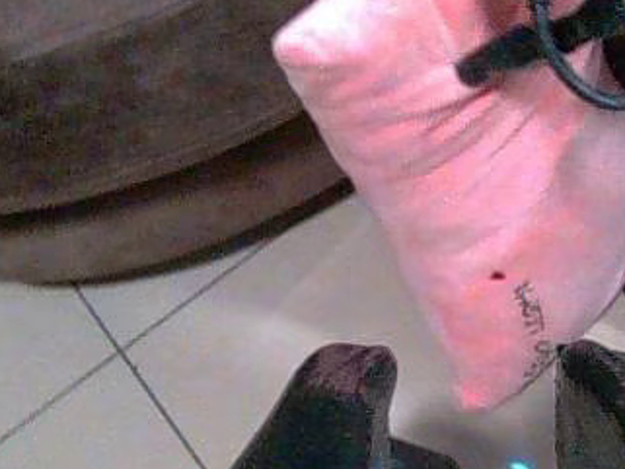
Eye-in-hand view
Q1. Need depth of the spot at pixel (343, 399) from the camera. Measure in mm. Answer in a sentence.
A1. From where the picture was taken, the spot at pixel (343, 399) is about 80 mm away.

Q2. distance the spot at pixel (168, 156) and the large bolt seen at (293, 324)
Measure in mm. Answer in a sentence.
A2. I don't see any large bolt in this image.

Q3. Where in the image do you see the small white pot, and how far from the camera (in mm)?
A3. There isn't a small white pot in this view.

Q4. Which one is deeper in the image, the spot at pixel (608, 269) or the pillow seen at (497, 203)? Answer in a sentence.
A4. Of the two, the pillow seen at (497, 203) and the spot at pixel (608, 269), the farther is the spot at pixel (608, 269).

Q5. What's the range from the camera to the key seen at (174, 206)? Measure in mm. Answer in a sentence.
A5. I can't find the key in this picture.

